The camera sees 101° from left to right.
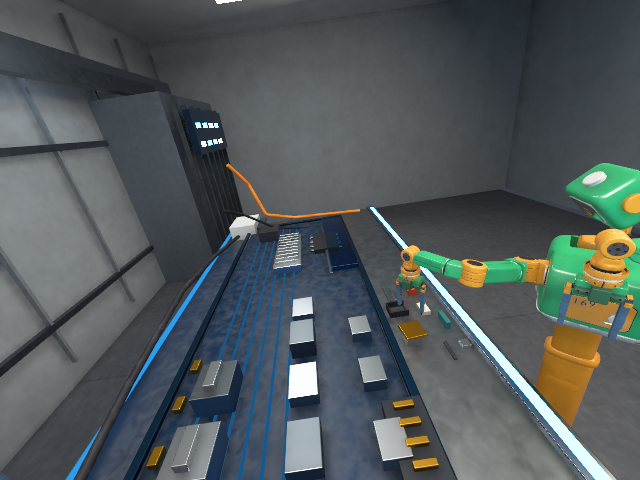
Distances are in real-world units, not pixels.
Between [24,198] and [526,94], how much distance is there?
6.95m

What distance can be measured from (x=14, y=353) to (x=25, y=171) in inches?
54.89

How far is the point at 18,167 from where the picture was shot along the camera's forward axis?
208.2cm

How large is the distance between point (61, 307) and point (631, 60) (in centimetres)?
662.0

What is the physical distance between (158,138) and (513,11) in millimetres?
5783

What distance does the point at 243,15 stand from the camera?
3650mm

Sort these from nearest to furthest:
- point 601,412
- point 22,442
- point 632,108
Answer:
point 601,412
point 22,442
point 632,108

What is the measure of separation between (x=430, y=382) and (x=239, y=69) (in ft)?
16.81

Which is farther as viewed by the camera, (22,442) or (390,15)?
(390,15)

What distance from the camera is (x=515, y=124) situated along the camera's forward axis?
5055 mm

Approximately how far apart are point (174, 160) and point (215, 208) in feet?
2.73

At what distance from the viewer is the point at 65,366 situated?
2.21 meters

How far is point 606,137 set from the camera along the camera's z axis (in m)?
3.57

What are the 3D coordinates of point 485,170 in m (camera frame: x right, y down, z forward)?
(3.349, -1.407, 5.349)

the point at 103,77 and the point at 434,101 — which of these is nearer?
the point at 103,77

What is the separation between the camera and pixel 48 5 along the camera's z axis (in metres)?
2.56

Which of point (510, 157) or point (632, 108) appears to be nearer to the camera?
point (632, 108)

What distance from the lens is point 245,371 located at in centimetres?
102.9

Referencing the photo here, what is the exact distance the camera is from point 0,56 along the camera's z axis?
170.5 centimetres

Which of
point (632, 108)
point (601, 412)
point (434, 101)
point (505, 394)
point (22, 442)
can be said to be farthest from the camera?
point (434, 101)

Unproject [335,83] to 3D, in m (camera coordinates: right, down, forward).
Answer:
(0.268, -2.709, 4.575)

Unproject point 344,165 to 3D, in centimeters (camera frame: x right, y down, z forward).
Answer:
(47.6, -144.7, 513.4)

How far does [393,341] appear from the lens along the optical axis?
1041 millimetres
